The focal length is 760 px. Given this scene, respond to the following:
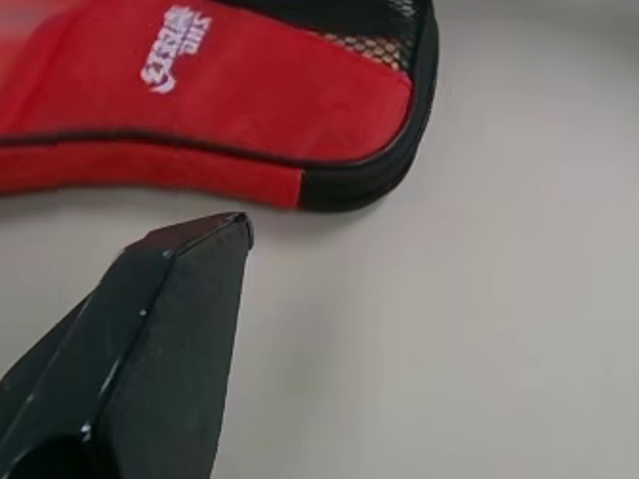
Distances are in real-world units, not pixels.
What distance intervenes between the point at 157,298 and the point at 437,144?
19.0 cm

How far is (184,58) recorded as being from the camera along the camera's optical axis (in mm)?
229

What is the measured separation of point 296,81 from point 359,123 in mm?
24

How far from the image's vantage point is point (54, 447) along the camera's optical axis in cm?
6.2

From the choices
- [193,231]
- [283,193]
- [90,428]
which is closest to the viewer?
[90,428]

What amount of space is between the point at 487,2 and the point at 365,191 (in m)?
0.119

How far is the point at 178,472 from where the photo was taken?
77 mm

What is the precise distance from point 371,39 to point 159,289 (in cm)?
18.2

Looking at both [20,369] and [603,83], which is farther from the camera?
[603,83]

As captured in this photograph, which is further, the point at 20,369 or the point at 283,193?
the point at 283,193

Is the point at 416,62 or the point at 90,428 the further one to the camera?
the point at 416,62

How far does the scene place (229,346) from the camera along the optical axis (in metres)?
0.098

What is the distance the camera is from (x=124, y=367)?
0.067 metres

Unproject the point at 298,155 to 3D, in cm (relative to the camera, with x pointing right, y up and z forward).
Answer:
(-0.6, 2.4, 21.5)

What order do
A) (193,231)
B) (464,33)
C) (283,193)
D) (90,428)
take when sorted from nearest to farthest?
(90,428) < (193,231) < (283,193) < (464,33)

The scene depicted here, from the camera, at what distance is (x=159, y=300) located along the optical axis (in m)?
0.073

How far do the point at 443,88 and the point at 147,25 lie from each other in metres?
0.102

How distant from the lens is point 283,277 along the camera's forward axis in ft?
0.728

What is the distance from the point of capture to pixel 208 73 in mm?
227

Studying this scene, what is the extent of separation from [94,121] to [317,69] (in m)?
0.066

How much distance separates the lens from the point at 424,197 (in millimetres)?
240

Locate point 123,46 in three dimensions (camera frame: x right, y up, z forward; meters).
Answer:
(-0.059, 0.058, 0.232)

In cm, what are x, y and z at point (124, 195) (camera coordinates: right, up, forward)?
(-5.7, 1.3, 23.1)
